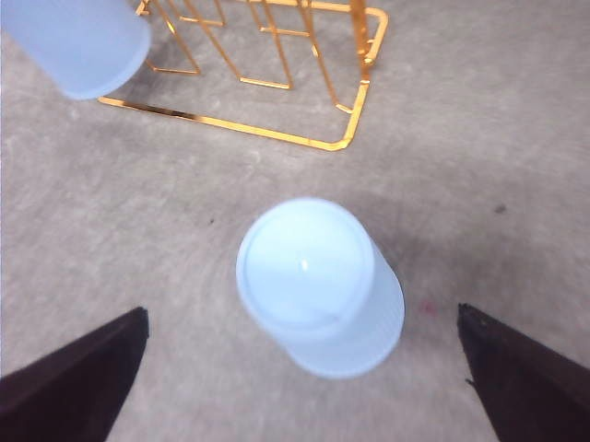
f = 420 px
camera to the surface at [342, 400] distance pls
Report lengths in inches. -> 9.7
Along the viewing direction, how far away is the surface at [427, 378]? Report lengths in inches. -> 9.5
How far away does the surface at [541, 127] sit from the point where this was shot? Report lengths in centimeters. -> 27.8
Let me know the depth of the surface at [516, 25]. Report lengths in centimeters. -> 30.8
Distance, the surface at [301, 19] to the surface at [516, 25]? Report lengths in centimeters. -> 16.5
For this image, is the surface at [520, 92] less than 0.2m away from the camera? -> no
